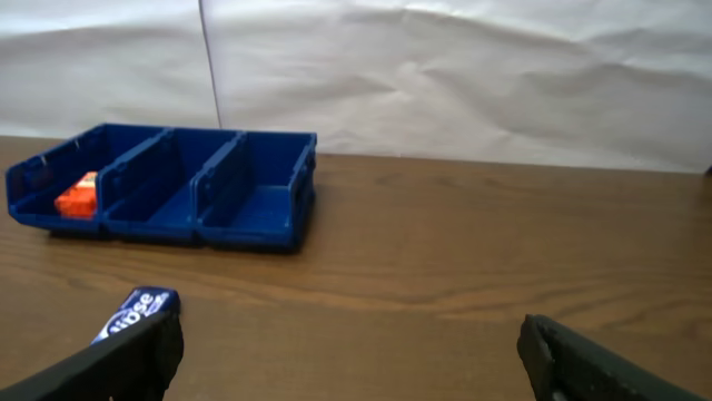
The orange candy at (77, 195) would fall on which page of a book spread, right or left, if the image is printed as-is?
Left
To look directly at the orange candy at (77, 195), should a person facing the camera head-on turn right or left?
Right
